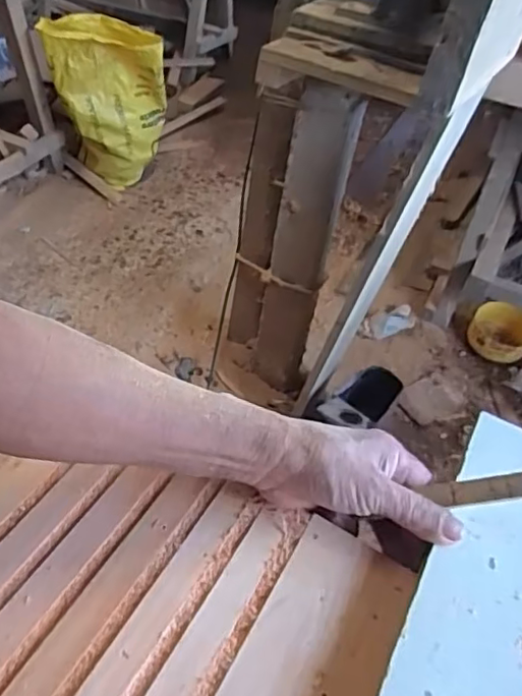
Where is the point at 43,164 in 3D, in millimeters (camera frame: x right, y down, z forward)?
(-739, -624, 1917)

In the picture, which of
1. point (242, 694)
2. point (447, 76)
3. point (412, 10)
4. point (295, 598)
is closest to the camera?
point (242, 694)

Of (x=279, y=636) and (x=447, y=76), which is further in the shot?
(x=447, y=76)

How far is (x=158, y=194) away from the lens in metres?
2.039

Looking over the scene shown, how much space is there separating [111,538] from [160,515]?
0.118ft

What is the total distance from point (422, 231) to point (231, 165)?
74.6cm

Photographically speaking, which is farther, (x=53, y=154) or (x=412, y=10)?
(x=53, y=154)

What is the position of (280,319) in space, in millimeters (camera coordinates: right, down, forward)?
(37, -77, 1476)

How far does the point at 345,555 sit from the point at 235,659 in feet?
0.324

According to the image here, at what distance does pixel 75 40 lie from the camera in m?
1.614

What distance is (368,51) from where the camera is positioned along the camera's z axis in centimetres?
93.4

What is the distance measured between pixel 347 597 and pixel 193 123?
95.78 inches

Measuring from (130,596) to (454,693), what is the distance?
184mm

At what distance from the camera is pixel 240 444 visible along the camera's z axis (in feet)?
1.319

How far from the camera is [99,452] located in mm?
374

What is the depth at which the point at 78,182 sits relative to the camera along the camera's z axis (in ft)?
6.546

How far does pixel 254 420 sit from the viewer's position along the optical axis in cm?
40.4

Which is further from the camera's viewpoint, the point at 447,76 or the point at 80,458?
the point at 447,76

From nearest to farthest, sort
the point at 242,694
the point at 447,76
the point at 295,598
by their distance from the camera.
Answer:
the point at 242,694 → the point at 295,598 → the point at 447,76

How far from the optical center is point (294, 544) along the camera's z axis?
425 millimetres

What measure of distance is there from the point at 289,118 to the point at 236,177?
1025 millimetres

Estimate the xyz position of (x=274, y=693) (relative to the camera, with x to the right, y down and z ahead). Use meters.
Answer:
(0.003, 0.186, 0.362)

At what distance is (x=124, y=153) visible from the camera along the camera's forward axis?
6.368ft
